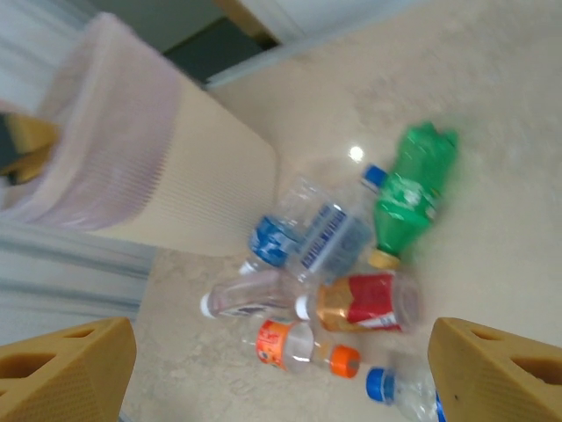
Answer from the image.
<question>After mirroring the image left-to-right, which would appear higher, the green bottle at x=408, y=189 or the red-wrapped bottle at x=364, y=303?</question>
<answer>The green bottle.</answer>
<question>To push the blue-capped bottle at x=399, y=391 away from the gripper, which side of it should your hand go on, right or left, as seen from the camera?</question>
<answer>Left.</answer>
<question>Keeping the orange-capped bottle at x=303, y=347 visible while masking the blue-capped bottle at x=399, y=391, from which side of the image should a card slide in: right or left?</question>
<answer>Right.</answer>
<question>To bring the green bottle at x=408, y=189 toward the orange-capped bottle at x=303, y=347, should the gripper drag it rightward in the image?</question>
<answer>No.</answer>
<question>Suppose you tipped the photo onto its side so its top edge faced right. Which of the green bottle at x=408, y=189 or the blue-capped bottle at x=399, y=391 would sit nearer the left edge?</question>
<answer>The blue-capped bottle.</answer>
